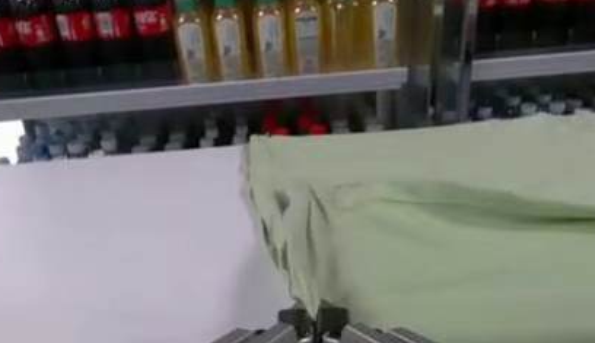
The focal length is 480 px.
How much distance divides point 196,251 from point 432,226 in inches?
5.69

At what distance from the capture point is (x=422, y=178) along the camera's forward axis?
35.3 centimetres

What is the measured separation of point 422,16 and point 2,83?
0.789 metres

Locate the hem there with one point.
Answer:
(314, 289)

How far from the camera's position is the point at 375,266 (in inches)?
10.73

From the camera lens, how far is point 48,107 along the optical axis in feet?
2.957

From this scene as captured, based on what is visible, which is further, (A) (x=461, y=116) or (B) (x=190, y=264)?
(A) (x=461, y=116)

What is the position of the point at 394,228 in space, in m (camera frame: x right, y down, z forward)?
(0.059, 0.035, 0.293)

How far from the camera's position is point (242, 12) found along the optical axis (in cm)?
91.1

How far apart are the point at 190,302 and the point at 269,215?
0.083 m

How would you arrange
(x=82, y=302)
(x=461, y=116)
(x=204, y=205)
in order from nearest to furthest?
1. (x=82, y=302)
2. (x=204, y=205)
3. (x=461, y=116)

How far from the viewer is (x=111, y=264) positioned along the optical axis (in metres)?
0.280

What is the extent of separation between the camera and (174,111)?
3.880 feet

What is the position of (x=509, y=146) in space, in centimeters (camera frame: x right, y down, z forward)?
(17.1, -1.9, 39.4)

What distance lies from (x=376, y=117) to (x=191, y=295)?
3.250ft

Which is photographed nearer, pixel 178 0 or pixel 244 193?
pixel 244 193

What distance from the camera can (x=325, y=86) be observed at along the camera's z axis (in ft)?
3.052

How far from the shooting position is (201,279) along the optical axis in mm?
264
